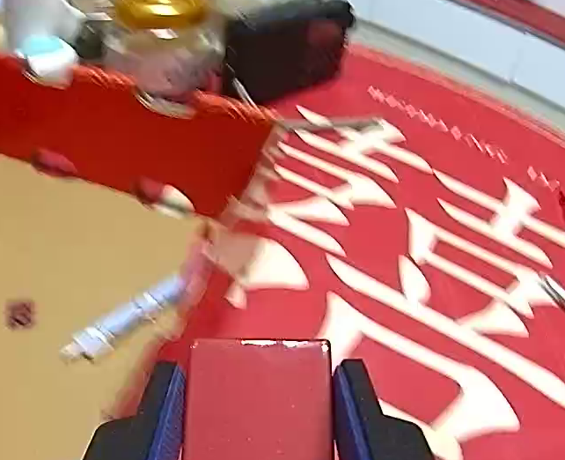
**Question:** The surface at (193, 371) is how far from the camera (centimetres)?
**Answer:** 11.8

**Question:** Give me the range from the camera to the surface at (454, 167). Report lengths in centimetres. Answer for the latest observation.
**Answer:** 46.5

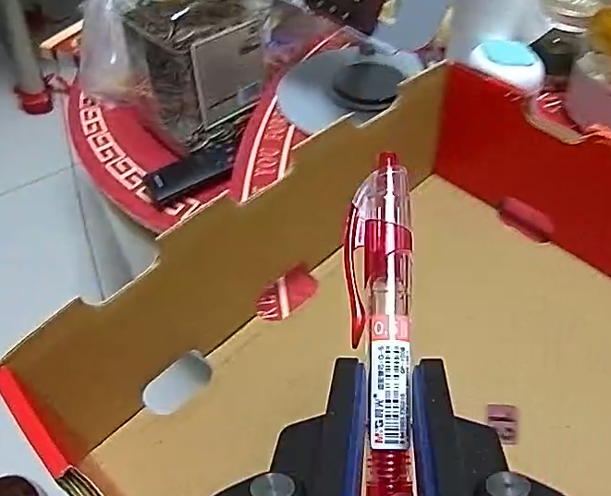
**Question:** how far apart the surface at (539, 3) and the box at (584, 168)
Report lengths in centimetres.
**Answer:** 19.7

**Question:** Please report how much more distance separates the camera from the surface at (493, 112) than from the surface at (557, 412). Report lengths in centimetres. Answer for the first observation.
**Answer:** 29.6

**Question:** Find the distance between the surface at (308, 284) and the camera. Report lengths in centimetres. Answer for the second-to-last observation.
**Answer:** 33.3

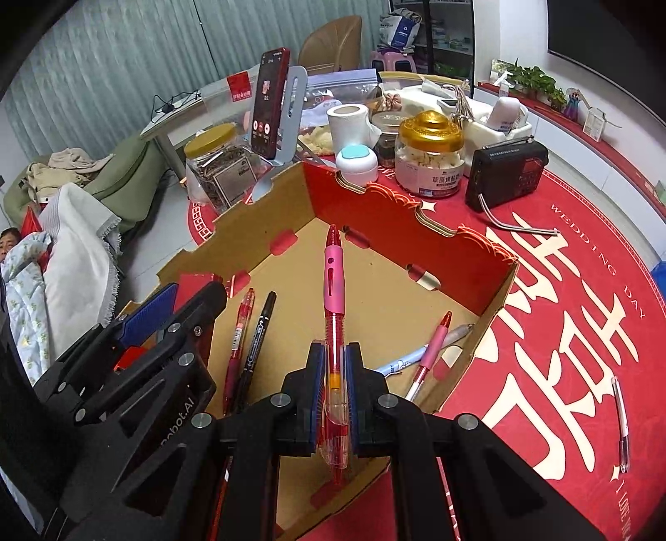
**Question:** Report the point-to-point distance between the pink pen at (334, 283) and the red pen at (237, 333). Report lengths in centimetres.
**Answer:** 15.7

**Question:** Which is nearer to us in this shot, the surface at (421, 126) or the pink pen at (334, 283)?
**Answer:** pink pen at (334, 283)

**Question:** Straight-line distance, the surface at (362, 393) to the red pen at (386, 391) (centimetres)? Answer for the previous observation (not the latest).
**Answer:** 0.6

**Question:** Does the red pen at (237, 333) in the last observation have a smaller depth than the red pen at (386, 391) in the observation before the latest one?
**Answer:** no

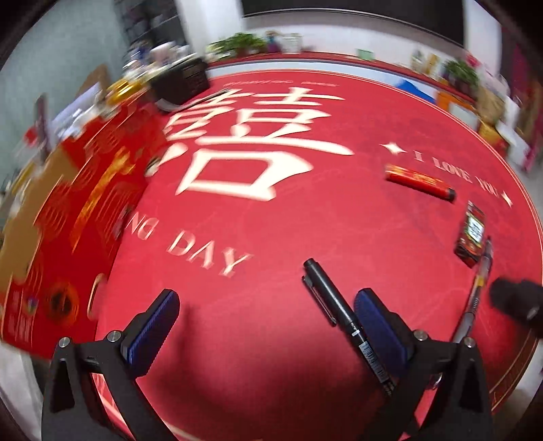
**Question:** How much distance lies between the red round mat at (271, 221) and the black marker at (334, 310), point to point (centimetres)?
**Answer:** 7.7

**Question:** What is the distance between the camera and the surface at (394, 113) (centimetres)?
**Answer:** 23.7

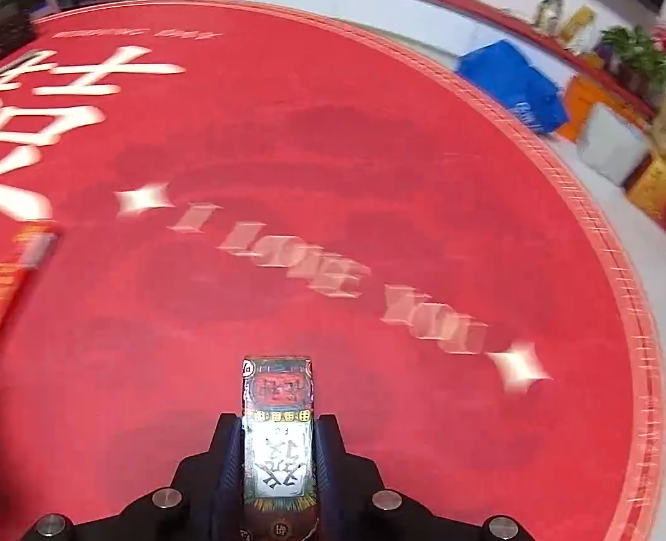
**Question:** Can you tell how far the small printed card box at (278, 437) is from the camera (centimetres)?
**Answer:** 10.6

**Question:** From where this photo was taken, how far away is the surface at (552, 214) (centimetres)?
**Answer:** 22.4

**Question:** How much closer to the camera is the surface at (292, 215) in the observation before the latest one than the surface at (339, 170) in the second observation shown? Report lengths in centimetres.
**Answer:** 14.0

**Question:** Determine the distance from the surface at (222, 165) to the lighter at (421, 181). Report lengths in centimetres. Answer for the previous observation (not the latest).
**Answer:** 19.2

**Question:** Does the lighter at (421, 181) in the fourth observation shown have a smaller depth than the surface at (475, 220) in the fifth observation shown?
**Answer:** yes

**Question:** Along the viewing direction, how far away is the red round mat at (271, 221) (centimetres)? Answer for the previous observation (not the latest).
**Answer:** 15.1

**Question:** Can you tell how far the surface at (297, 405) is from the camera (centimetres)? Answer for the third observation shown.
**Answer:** 7.6

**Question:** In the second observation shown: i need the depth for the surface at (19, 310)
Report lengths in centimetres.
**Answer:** 85.6

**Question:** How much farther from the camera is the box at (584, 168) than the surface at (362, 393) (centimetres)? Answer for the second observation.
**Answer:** 17.9

